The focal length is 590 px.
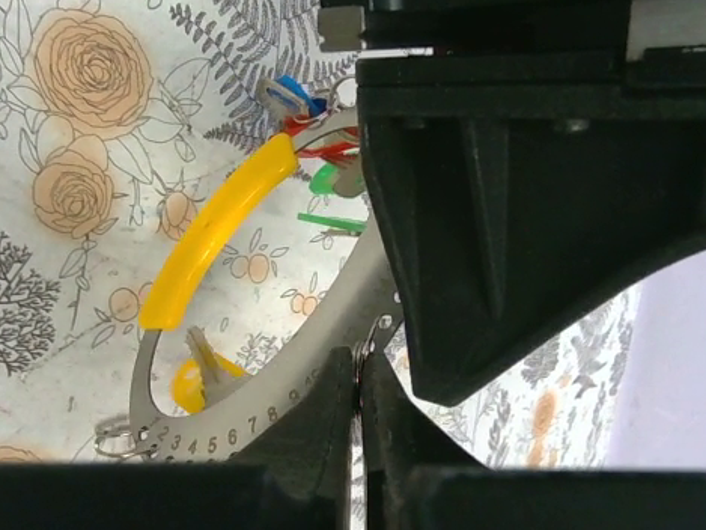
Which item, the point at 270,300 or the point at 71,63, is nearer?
the point at 71,63

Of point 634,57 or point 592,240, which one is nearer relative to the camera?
point 634,57

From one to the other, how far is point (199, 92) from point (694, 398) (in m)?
0.59

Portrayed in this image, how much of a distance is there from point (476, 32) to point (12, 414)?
0.18 meters

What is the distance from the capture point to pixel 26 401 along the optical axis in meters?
0.19

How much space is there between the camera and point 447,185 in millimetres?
119

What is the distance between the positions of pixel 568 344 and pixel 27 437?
1.398ft

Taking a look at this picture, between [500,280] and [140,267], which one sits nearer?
[500,280]

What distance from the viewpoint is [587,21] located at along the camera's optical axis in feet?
0.27

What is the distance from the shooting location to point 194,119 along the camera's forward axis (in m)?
0.23

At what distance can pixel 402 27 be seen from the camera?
0.10 metres

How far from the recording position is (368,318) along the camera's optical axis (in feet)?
0.47

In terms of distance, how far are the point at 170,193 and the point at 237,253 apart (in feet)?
0.13

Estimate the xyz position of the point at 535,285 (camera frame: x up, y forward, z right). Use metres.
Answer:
(-0.004, 0.117, 0.036)

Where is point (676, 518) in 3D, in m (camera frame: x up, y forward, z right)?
(-0.014, 0.031, 0.018)

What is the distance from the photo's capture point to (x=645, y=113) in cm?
8.1

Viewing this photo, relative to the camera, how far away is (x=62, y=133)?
7.55 inches

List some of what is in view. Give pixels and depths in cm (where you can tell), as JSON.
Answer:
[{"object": "yellow sleeve", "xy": [223, 225], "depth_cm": 17.2}, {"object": "keyring", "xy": [175, 431]}]
